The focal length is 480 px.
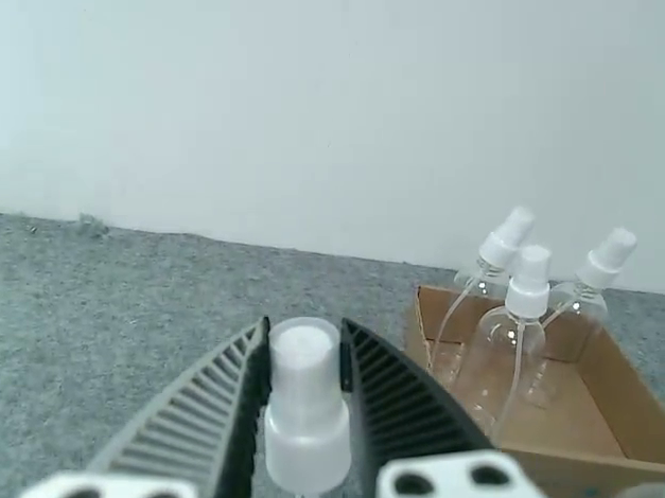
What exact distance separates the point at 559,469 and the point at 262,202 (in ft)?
1.156

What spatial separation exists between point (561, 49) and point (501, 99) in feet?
0.210

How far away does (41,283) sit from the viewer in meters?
0.408

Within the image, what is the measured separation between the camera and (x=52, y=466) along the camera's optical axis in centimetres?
27.0

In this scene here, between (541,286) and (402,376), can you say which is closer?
(402,376)

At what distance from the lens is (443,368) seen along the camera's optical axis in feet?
1.291

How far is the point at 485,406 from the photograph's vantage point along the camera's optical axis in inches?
13.83

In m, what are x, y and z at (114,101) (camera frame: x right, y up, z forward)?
(-0.204, 0.138, 0.448)

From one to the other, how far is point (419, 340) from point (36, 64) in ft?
1.352

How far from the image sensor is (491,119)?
18.39 inches

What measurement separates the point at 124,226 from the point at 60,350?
189 mm

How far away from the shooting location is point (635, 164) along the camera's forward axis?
49.5cm

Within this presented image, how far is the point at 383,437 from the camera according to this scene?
0.276 feet

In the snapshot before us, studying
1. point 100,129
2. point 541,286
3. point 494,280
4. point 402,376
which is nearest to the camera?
point 402,376

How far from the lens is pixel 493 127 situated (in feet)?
1.546

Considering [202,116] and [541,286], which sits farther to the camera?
[202,116]

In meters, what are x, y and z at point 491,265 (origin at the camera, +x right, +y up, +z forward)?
(0.110, -0.011, 0.332)

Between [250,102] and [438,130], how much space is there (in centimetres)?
18.3

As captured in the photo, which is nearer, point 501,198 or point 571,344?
point 571,344

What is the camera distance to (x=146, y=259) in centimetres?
46.4

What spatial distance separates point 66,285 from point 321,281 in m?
0.229

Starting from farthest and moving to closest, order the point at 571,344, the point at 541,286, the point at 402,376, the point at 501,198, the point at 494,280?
1. the point at 501,198
2. the point at 571,344
3. the point at 494,280
4. the point at 541,286
5. the point at 402,376

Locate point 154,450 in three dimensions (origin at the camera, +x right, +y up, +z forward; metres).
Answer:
(-0.029, -0.033, 0.078)
